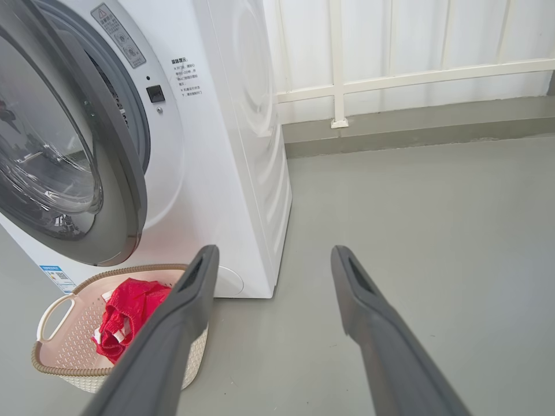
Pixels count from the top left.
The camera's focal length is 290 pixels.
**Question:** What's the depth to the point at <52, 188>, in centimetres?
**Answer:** About 55.1 cm.

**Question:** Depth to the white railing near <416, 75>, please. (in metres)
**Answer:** Estimated at 1.279 m.

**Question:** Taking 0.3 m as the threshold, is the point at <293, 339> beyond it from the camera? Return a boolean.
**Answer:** true

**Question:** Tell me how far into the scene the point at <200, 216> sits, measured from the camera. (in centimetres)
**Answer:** I'd say 55.0 cm.

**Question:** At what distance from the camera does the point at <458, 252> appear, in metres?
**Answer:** Around 0.736 m.

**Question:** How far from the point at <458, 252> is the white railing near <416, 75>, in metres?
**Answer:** I'd say 0.876 m.

